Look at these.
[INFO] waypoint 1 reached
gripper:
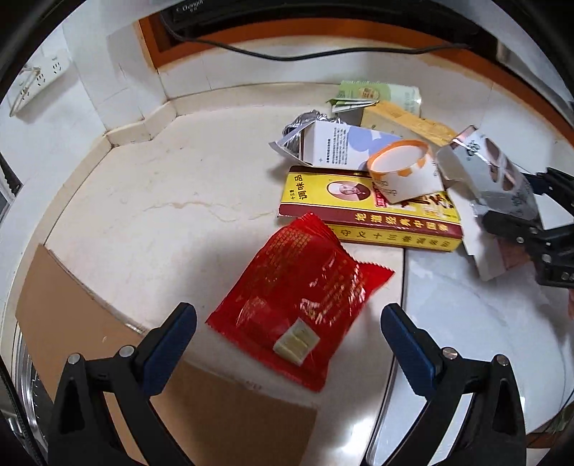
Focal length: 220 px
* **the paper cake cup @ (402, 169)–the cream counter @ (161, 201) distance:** 23.2 cm.
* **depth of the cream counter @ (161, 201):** 21.6 cm.
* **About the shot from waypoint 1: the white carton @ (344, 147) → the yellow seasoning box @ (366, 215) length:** 5.3 cm.
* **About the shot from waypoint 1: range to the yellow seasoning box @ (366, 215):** 14.1 cm.
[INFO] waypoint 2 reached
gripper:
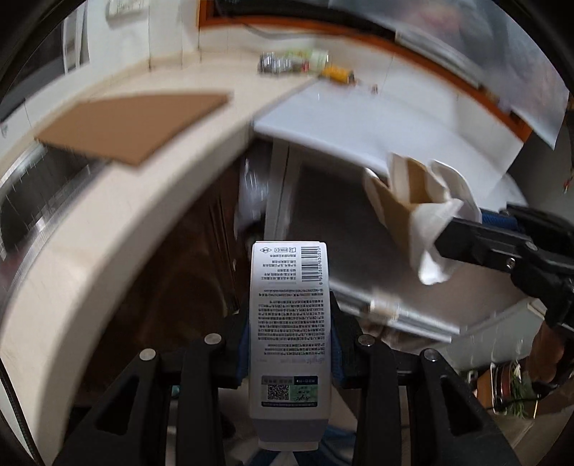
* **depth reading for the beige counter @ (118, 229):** 11.6 cm.
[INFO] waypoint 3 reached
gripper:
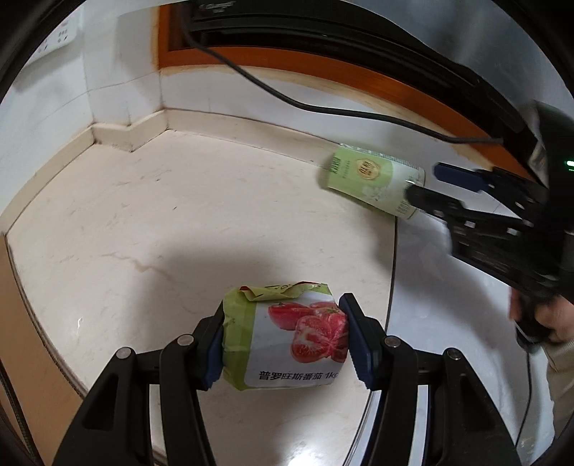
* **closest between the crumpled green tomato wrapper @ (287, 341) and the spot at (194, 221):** The crumpled green tomato wrapper @ (287, 341).
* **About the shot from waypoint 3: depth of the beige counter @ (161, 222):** 19.4 cm.
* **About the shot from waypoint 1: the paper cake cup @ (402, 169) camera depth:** 12.0 cm.
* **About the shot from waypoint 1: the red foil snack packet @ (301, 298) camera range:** 12.2 cm.
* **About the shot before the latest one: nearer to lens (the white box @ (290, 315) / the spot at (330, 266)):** The white box @ (290, 315).
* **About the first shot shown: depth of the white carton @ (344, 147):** 14.8 cm.
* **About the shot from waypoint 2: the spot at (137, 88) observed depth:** 30.3 cm.
